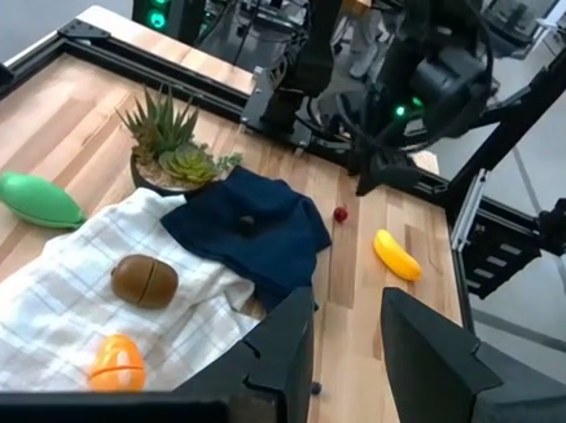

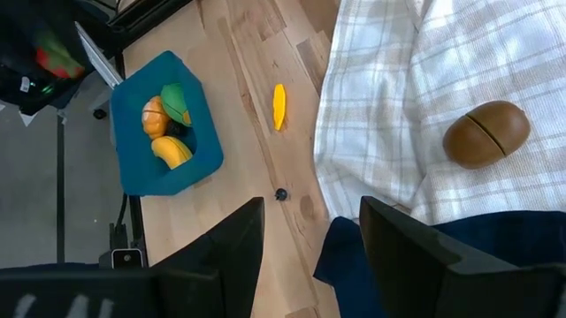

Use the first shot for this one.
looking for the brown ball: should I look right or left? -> left
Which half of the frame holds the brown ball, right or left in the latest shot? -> right
